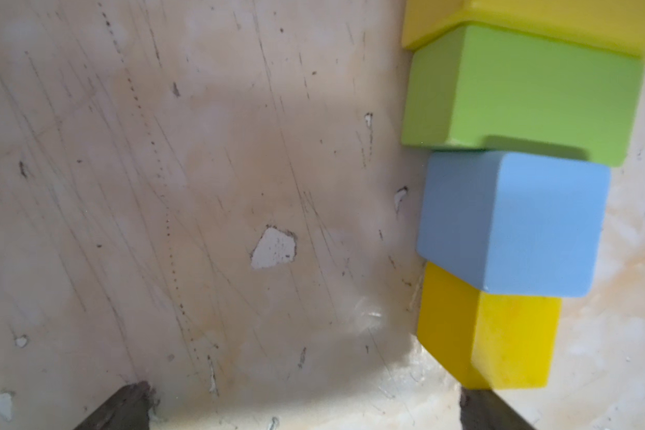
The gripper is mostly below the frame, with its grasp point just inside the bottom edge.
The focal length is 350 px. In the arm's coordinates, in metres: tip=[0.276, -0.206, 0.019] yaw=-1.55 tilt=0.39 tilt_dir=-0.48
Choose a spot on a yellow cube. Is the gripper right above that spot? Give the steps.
Yellow cube: at (491, 334)
Going straight down, the gripper lands at: (291, 383)
Error right in the image: about 0.045 m
Error up in the image: about 0.022 m
Image right, in the arm's axes = (cos(yaw), sin(yaw)) = (cos(-1.55), sin(-1.55)) = (0.021, -1.000)
Image up, in the arm's axes = (-sin(yaw), cos(yaw)) = (1.000, 0.021)
Move = error right * image right + error up * image up = 0.045 * (0.021, -1.000) + 0.022 * (1.000, 0.021) = (0.023, -0.045) m
Goal = tip + move = (0.276, -0.206) + (0.023, -0.045) = (0.299, -0.251) m
Length of the move = sqrt(0.023^2 + (-0.045)^2) = 0.051 m
Lined up (within 0.02 m)? 0.051 >= 0.02, so no
